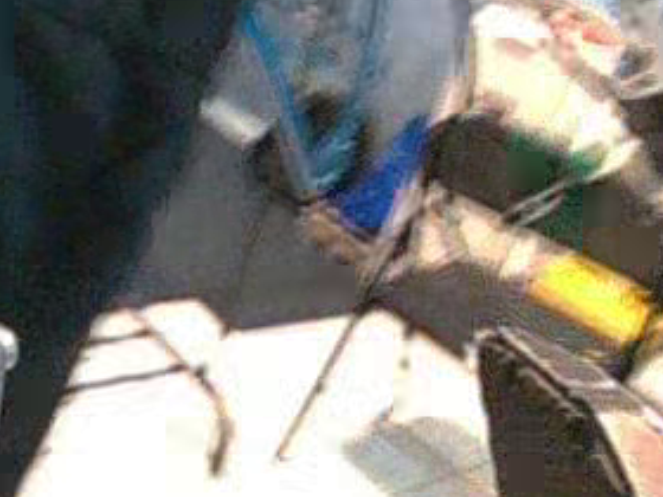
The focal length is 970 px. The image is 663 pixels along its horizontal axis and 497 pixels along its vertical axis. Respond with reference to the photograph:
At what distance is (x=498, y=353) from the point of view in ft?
0.35

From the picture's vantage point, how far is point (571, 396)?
9.3 centimetres

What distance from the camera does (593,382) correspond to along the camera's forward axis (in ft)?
0.31

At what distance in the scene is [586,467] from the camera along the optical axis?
88 millimetres
